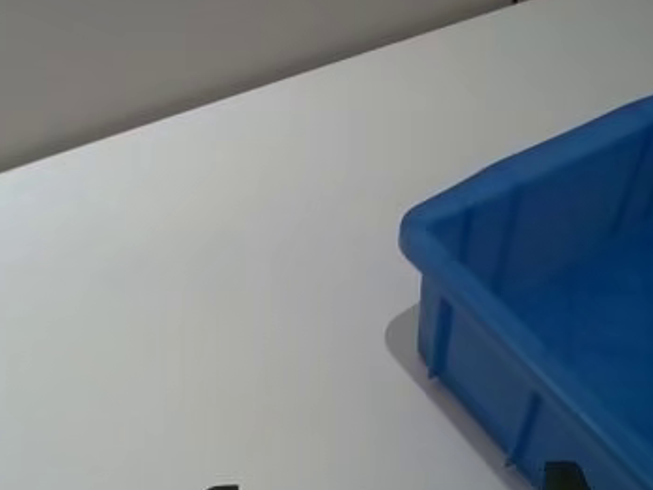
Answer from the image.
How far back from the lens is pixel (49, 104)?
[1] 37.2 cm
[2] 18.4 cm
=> 1
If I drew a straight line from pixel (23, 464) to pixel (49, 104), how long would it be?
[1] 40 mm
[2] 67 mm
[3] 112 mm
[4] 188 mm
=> 4
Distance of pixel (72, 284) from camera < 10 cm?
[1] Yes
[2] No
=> 2
